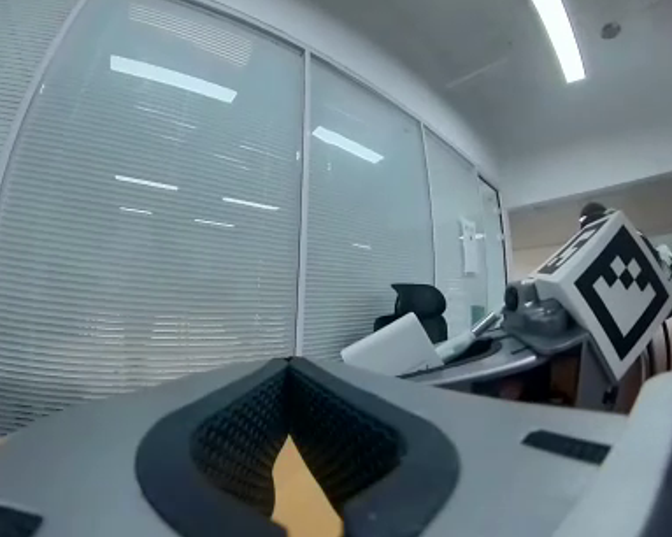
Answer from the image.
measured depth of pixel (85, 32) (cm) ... 44
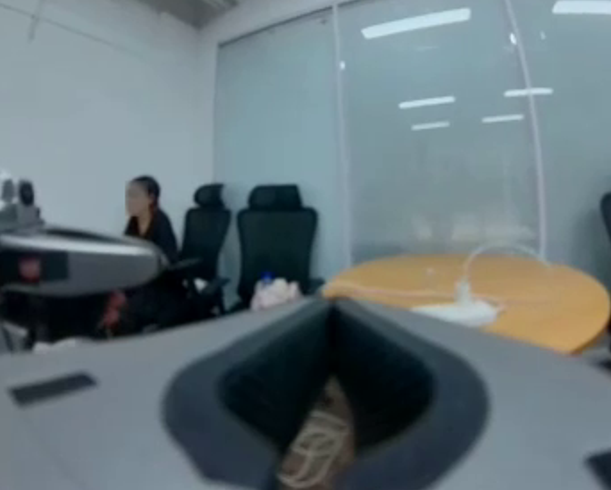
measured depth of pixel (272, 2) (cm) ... 149
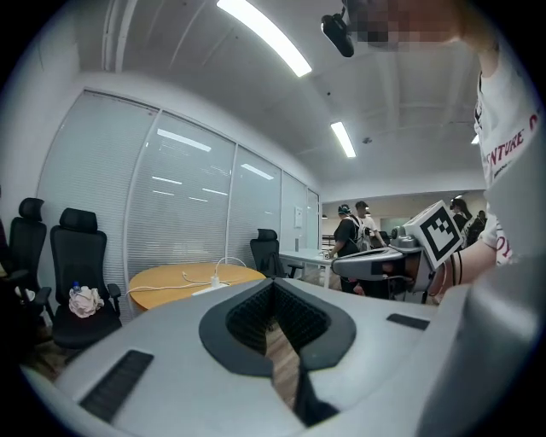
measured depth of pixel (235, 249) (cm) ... 160
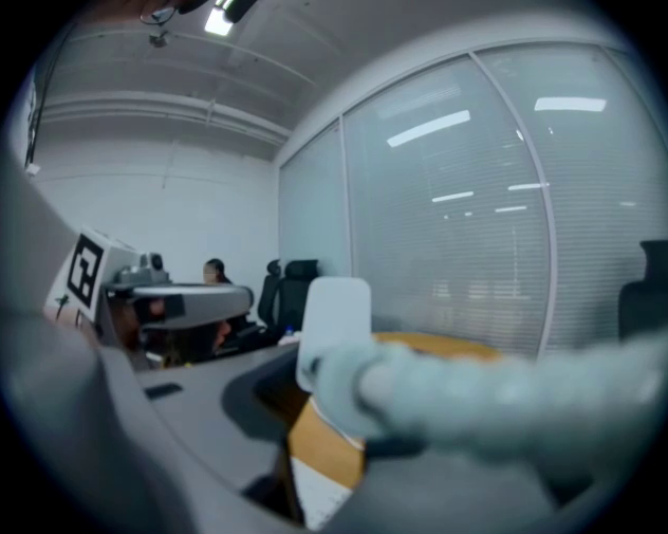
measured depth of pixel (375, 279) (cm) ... 95
